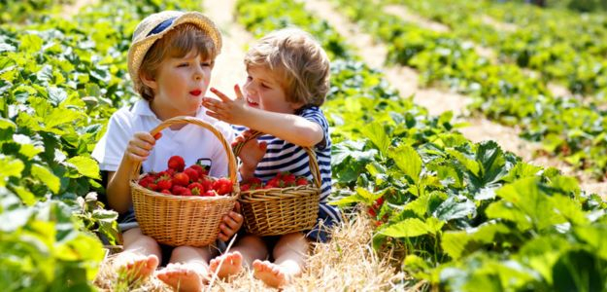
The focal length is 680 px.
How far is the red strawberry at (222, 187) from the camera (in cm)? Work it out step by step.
Edges: (212, 186), (233, 186)
Real span: about 10.1 cm
Span in the image = 233 - 212 = 21 px
Distance from the camera = focal length * real span / span in the image = 680 * 10.1 / 21 = 327.0 cm
